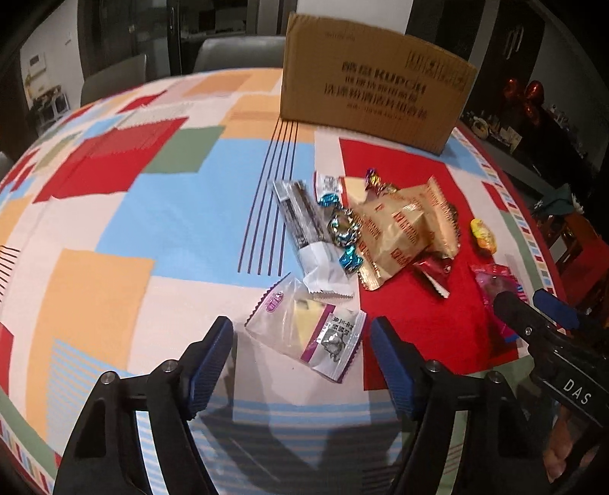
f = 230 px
Prompt: The point at (x=409, y=401) closer than the point at (x=295, y=283)?
(A) Yes
(B) No
Response: A

Prompt: Would the point at (x=393, y=152) be farther from the viewpoint than the point at (x=153, y=329)?
(A) No
(B) Yes
Response: B

Prompt: Work out how far the point at (x=242, y=315) is from the point at (x=295, y=283).
(A) 72mm
(B) 37mm
Response: B

Prompt: If I'm looking through this camera, how far away is the point at (x=239, y=277)?
(A) 291mm
(B) 72mm
(C) 145mm
(D) 36mm
Response: C

Prompt: What distance separates the point at (x=327, y=128) from the camera?
(A) 271mm
(B) 92mm
(C) 158mm
(D) 465mm
Response: A

